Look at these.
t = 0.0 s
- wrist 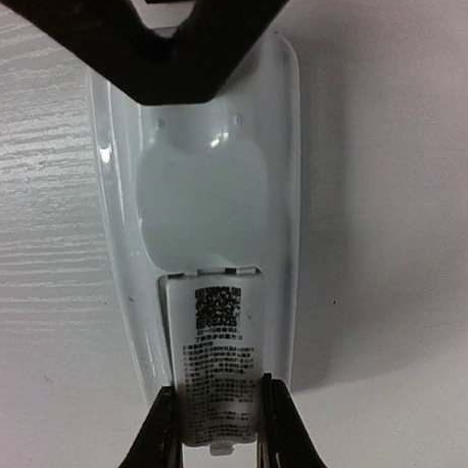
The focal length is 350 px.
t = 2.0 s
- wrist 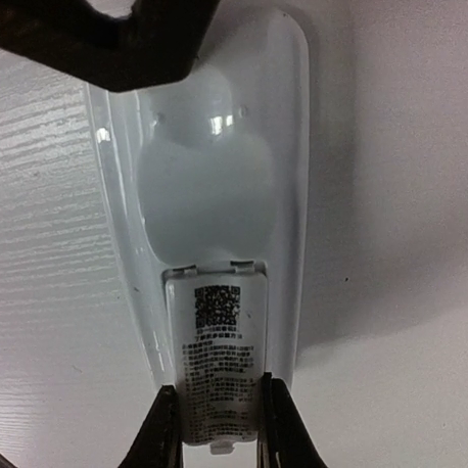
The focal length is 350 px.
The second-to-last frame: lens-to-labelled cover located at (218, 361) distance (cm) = 8.5
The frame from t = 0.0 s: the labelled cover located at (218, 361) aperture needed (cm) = 2.4
